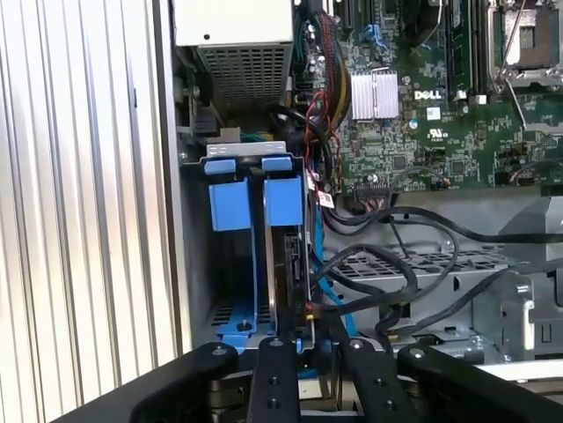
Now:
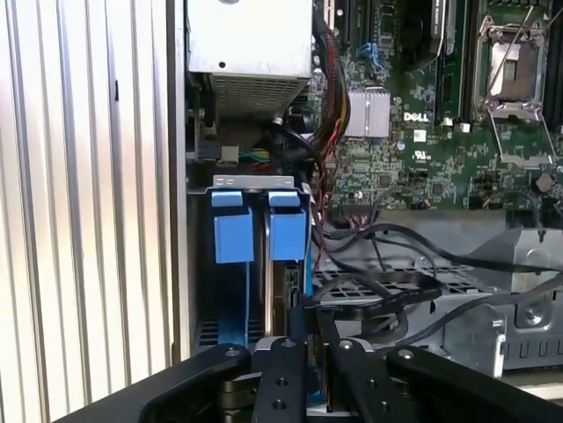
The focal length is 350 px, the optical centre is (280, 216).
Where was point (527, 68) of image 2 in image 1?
[547, 33]
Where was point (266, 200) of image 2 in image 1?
[261, 168]
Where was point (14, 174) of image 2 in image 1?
[47, 180]
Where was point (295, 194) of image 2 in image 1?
[288, 158]
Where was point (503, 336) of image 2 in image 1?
[531, 302]
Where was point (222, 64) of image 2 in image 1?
[206, 36]
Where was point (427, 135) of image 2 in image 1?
[442, 112]
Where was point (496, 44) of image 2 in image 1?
[509, 12]
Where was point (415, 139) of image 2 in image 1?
[429, 117]
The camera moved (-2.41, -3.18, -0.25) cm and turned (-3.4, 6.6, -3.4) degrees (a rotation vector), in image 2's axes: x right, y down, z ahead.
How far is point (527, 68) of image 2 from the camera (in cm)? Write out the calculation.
In image 1: (547, 33)
Lens distortion: small
Corrected for the turn = (547, 33) rotated by (3.4, -6.6, 3.4) degrees = (505, 36)
Shift in y = 36 - 68 = -32 px
Pixels from centre = 36 - 216 = -180 px
Depth = (focal length × move down - pixels from centre × move ahead) / shift = (350 × (-3.18) - (-180) × (-0.25)) / (-32) = (-1113 - 45) / (-32) = -1158 / (-32) = 36.2 cm
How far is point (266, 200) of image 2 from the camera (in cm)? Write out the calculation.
In image 1: (261, 168)
Lens distortion: small
Corrected for the turn = (261, 168) rotated by (3.4, -6.6, 3.4) degrees = (223, 144)
Shift in y = 144 - 200 = -56 px
Pixels from centre = 144 - 216 = -72 px
Depth = (focal length × move down - pixels from centre × move ahead) / shift = (350 × (-3.18) - (-72) × (-0.25)) / (-56) = (-1113 - 18) / (-56) = -1131 / (-56) = 20.2 cm
